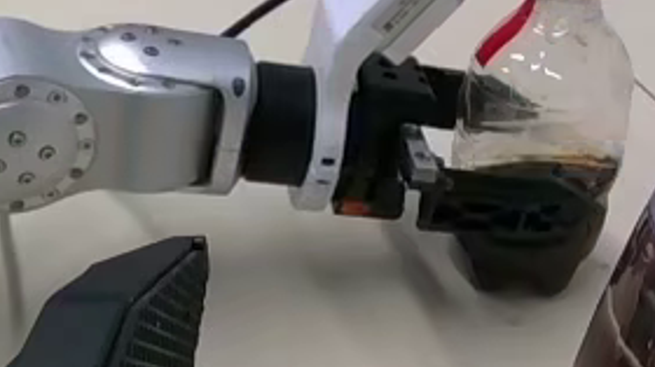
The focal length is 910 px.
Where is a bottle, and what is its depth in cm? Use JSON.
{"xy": [546, 94], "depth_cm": 34.5}
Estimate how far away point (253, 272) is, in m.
0.411
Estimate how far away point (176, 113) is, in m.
0.327
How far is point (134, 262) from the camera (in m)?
0.090
